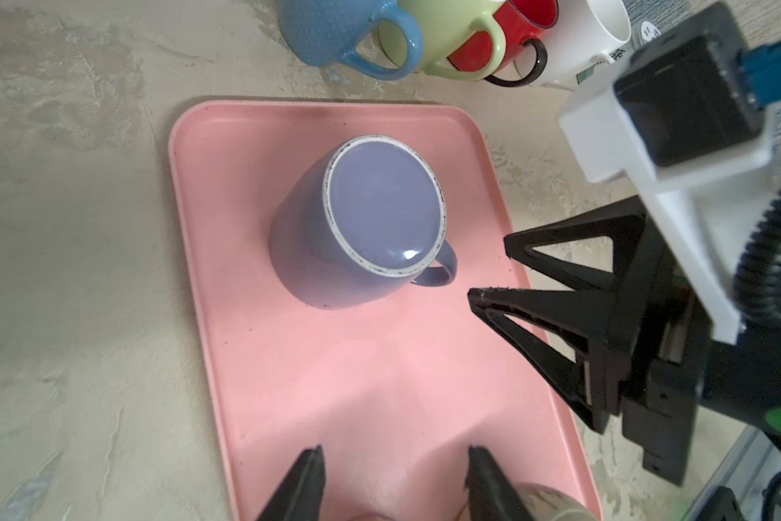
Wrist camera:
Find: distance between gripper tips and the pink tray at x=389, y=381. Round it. Distance is 17 cm.
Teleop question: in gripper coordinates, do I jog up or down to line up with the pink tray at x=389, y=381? The gripper should go down.
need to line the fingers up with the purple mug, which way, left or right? It's left for the purple mug.
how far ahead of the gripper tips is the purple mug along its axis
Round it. Around 10 cm forward.
